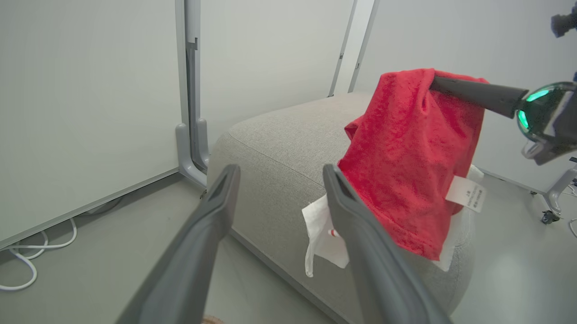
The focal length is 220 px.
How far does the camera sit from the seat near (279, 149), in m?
I'd say 0.447 m.
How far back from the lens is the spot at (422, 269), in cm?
Close to 29.6 cm.
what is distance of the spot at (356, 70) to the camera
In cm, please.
Looks like 142.0 cm.
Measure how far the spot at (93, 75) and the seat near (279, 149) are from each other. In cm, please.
Straight line: 45.3 cm.
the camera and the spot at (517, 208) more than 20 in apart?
yes
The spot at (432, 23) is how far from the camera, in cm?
It's about 110.4 cm away.
